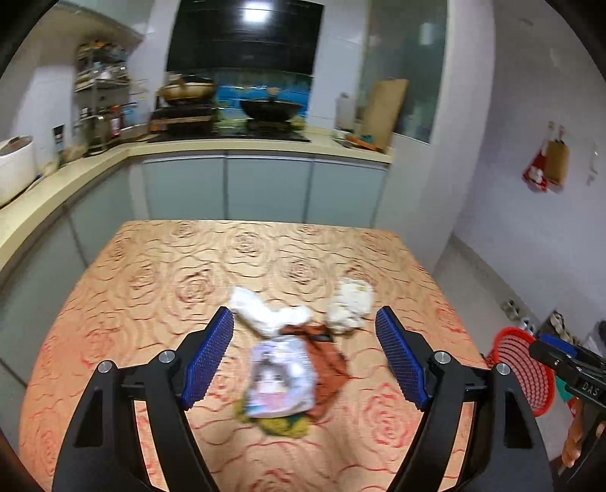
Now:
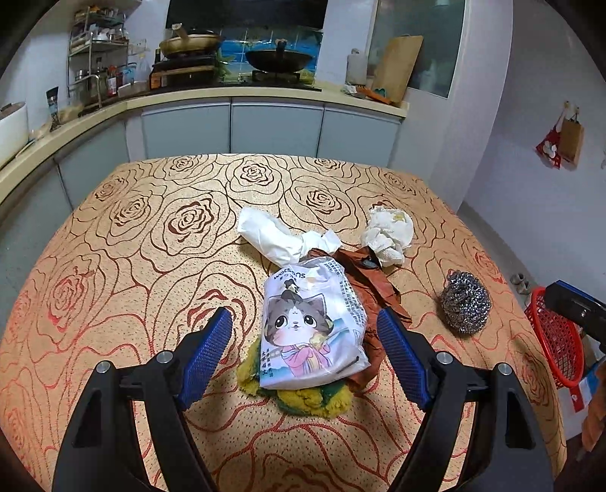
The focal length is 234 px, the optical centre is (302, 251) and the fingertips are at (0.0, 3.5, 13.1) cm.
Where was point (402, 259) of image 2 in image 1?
[360, 324]
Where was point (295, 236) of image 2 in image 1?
[275, 311]
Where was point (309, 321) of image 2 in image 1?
[278, 378]
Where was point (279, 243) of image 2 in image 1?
[261, 319]
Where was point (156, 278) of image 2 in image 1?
[171, 339]
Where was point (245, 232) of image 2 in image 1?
[237, 309]
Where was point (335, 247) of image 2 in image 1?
[303, 320]
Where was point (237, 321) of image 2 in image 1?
[233, 372]
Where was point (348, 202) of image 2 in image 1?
[323, 271]
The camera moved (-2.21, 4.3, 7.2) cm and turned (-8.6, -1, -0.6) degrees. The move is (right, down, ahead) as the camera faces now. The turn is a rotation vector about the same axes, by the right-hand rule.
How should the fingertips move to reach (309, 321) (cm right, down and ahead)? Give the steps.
In image 1: (278, 378)
Lens distortion: too large to triangulate
Depth by eye ≈ 11.4 cm
Right of the camera = (x - centre x) * depth / focal length = (309 - 302) * 11.4 / 234 = 0.3 cm
Down from the camera = (y - centre y) * depth / focal length = (321 - 251) * 11.4 / 234 = 3.4 cm
Offset = (right, down, depth) - fingertips = (0.3, 3.4, 11.4) - (0.0, 3.5, 13.1) = (0.3, -0.1, -1.7) cm
Is that point where the fingertips would close? yes
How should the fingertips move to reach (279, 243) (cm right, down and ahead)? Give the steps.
In image 1: (261, 319)
Lens distortion: too large to triangulate
Depth by eye ≈ 18.7 cm
Right of the camera = (x - centre x) * depth / focal length = (279 - 302) * 18.7 / 234 = -1.8 cm
Down from the camera = (y - centre y) * depth / focal length = (243 - 251) * 18.7 / 234 = -0.6 cm
Offset = (right, down, depth) - fingertips = (-1.8, -0.6, 18.7) - (0.0, 3.5, 13.1) = (-1.8, -4.1, 5.6) cm
Is that point where the fingertips would close? no
